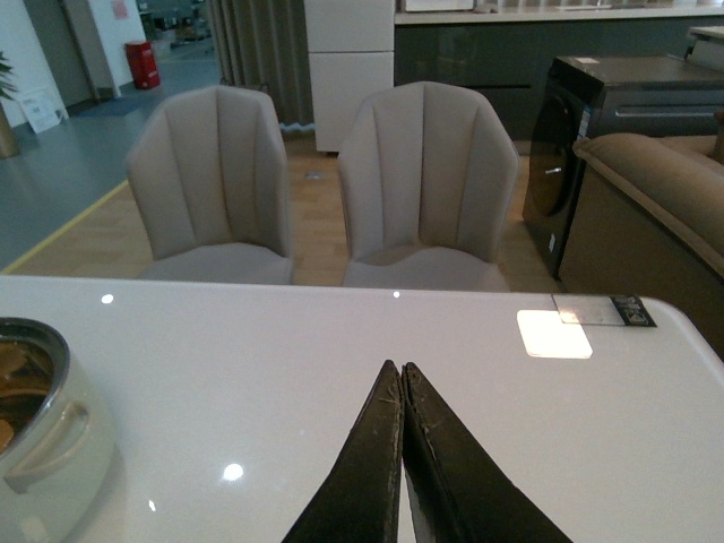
- How far away from the viewer does the spot at (72, 381) sit? No need to be exact.
- 0.38 meters
- What's the depth to the spot at (424, 87)? No need to be exact.
- 1.14 meters
- Of the spot at (218, 378) and the spot at (170, 101), is the latter farther from the camera?
- yes
- Pick the nearer of the spot at (348, 270) and the spot at (0, 413).
- the spot at (0, 413)
- What's the camera's distance to the spot at (388, 115)? No need to be exact.
- 1.15 meters
- Tell me the distance between the spot at (424, 87) and the spot at (388, 115). No need to be exact.
- 0.11 meters
